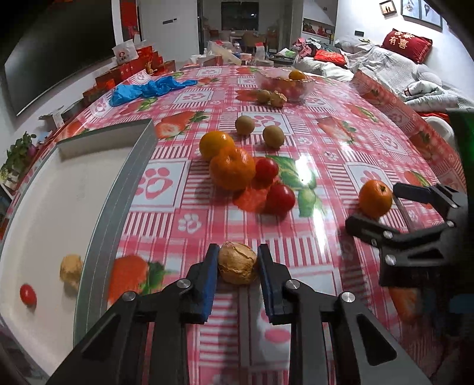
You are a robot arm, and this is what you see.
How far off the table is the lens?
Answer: 0.126 m
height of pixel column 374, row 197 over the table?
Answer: 0.025 m
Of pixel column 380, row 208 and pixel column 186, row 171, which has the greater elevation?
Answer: pixel column 380, row 208
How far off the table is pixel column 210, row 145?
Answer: 0.024 m
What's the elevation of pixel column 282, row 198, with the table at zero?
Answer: 0.017 m
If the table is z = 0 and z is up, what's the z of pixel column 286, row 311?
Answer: 0.046 m
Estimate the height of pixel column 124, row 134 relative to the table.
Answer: 0.022 m
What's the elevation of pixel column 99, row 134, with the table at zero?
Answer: 0.031 m
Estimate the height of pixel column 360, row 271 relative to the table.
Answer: 0.000 m
